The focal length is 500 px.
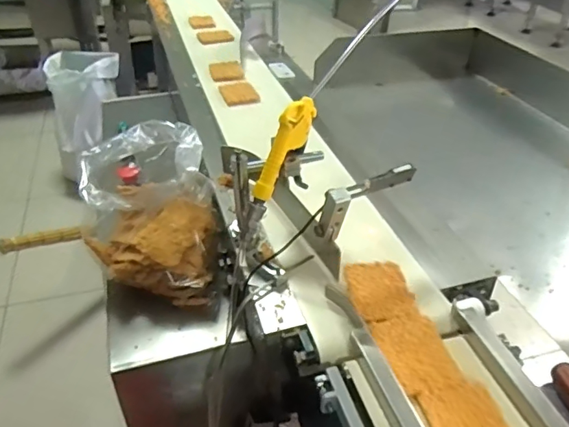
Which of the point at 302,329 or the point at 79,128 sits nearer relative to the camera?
the point at 302,329

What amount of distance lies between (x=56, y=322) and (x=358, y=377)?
1.192m

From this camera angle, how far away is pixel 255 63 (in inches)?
45.41

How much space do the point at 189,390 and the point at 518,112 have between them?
2.663 ft

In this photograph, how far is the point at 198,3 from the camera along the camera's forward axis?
61.88 inches

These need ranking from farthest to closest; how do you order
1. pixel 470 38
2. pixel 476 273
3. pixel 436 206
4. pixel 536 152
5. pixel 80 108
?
pixel 80 108 > pixel 470 38 > pixel 536 152 > pixel 436 206 > pixel 476 273

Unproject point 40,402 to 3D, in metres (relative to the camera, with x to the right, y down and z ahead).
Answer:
(-0.594, 0.460, 1.225)

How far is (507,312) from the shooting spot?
580mm

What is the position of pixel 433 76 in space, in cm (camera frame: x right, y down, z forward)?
(35.2, -32.3, 118.5)

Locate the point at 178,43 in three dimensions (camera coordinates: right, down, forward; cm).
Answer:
(-27.1, -43.5, 128.7)

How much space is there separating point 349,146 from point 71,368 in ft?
3.029

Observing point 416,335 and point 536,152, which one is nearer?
point 416,335

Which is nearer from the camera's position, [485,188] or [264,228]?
[264,228]

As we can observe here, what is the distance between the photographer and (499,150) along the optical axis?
2.972 ft

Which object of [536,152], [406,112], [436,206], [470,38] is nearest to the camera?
[436,206]

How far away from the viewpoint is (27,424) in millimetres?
1192

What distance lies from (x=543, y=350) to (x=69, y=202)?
182.2 centimetres

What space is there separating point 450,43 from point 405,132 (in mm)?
333

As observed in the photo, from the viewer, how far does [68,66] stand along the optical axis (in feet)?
6.092

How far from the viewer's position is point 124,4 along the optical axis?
1.875 m

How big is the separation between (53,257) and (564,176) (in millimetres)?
1356

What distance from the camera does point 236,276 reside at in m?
0.625

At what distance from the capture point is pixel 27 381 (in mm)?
1267
